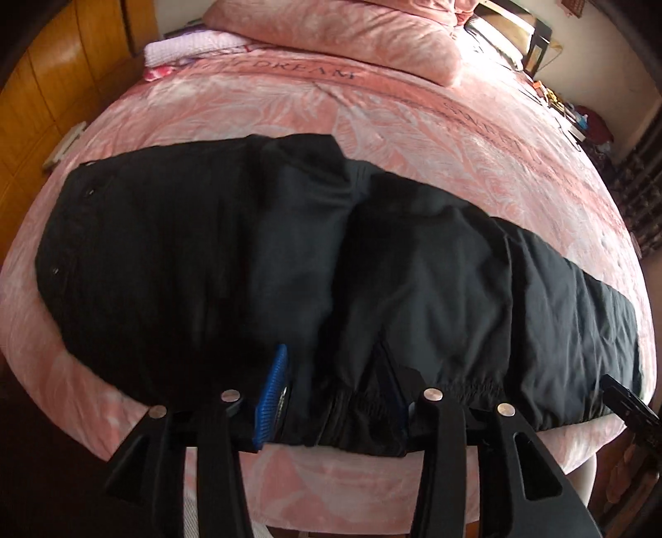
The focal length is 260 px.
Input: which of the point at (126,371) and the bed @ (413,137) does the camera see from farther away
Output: the bed @ (413,137)
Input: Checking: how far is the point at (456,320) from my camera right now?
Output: 16.0 centimeters
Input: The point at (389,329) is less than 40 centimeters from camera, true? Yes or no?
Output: yes
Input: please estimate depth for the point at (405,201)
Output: 19.0 centimeters
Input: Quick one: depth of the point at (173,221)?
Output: 14.9 centimeters
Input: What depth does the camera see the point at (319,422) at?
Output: 13.0 centimeters
